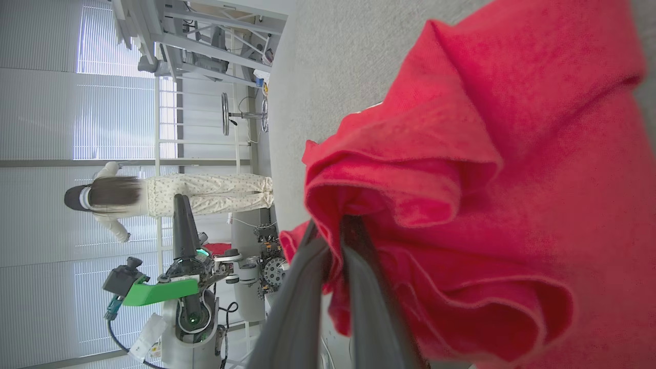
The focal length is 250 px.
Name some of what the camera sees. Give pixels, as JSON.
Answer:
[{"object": "crumpled red cloth", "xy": [460, 204]}, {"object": "person", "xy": [154, 197]}]

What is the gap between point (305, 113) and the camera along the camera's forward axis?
371mm

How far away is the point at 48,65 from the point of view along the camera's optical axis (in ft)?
8.00

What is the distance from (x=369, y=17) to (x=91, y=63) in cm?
357.7

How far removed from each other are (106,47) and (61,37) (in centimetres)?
40.0

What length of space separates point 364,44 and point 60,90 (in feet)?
11.63

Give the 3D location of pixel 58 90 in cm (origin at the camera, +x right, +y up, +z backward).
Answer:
(-268.5, 91.6, -237.3)

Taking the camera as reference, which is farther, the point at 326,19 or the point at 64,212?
the point at 64,212

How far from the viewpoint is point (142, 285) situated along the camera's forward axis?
0.28 meters

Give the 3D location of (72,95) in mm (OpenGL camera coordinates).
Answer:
(-2579, 874, -2420)

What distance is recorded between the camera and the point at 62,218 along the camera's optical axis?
88.54 inches

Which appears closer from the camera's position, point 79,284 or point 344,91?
point 344,91

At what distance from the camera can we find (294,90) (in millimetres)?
419

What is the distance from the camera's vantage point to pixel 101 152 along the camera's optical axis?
2549mm

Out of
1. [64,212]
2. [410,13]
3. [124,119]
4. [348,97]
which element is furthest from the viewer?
[124,119]

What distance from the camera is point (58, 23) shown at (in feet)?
7.82

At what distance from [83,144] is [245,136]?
1629 millimetres

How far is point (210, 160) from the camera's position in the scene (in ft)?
9.90
